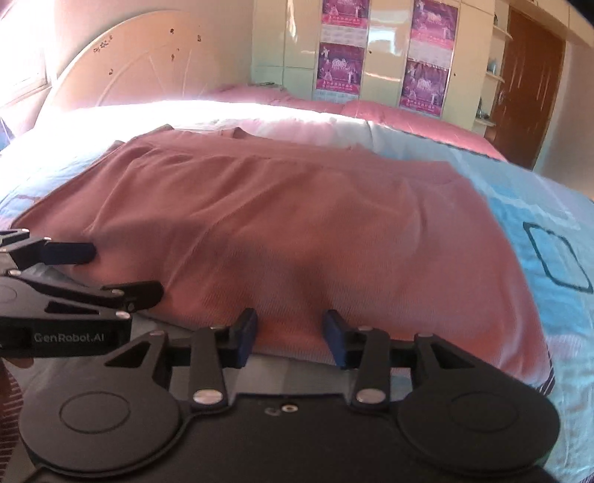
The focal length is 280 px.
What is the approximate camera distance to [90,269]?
18.3cm

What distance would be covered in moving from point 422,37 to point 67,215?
2.640 metres

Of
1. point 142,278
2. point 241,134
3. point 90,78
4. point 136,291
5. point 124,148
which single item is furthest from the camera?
point 90,78

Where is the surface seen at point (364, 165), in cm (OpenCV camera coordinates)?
(8.4, -11.1, 31.0)

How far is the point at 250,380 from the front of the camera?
144mm

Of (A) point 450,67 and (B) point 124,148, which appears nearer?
(B) point 124,148

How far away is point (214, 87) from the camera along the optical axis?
5.420ft

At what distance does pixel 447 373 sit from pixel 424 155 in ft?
1.329

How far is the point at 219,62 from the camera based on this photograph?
5.192 ft

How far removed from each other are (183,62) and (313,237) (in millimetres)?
1660

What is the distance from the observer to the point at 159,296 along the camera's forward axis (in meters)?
0.169

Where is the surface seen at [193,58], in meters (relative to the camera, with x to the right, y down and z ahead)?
(-0.622, -1.227, 1.289)

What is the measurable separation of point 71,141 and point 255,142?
45.6cm

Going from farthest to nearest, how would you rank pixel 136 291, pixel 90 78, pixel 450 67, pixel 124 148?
pixel 450 67, pixel 90 78, pixel 124 148, pixel 136 291

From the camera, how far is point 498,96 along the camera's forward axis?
1.964m

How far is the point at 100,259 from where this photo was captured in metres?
0.188

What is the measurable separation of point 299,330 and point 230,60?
2284 millimetres

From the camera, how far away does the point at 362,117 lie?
1.273 m

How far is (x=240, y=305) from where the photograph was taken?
0.548 ft

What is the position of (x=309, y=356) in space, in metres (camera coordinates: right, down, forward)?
(0.009, 0.057, 0.153)

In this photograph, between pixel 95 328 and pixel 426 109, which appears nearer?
pixel 95 328

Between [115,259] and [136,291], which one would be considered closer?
[136,291]

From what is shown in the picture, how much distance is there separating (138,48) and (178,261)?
1373mm
